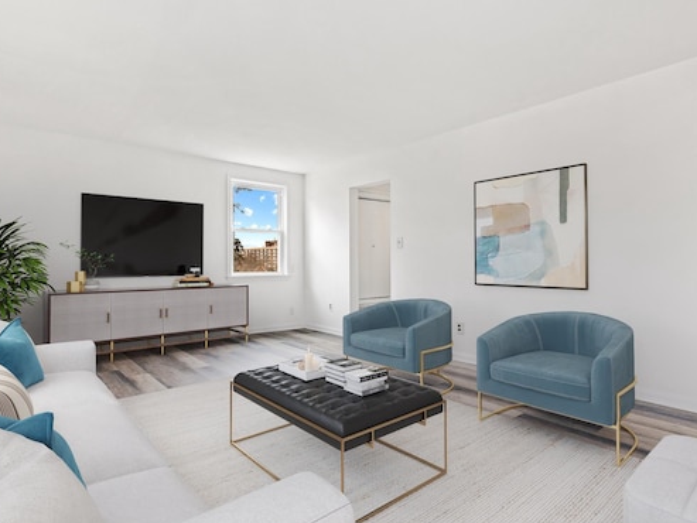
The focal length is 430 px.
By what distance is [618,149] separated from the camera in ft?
11.3

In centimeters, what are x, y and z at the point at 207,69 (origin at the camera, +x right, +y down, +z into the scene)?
(-107, -146, 329)

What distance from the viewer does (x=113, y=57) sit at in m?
3.09

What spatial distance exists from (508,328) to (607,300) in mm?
1081

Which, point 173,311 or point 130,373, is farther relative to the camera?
point 173,311

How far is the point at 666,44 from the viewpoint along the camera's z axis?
9.29ft

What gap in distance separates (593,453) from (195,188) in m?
5.36

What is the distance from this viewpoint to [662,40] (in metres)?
2.78

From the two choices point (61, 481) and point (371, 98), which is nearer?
point (61, 481)

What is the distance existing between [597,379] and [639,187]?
1813 millimetres

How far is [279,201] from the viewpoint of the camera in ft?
22.6

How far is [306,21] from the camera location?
2.62 meters

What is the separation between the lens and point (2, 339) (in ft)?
7.66

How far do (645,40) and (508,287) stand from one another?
2.29m

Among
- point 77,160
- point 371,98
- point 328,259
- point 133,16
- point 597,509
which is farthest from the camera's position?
point 328,259

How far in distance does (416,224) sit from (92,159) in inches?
154

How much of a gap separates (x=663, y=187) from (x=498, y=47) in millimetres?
1693

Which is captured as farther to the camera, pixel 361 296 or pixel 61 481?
pixel 361 296

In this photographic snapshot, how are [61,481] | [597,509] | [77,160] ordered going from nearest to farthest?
1. [61,481]
2. [597,509]
3. [77,160]

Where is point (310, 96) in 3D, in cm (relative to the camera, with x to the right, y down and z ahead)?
(-33, -147, 380)

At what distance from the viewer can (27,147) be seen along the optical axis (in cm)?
477

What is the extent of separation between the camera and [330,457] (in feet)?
8.24

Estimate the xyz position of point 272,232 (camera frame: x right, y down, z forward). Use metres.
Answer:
(-1.20, -0.46, 6.81)
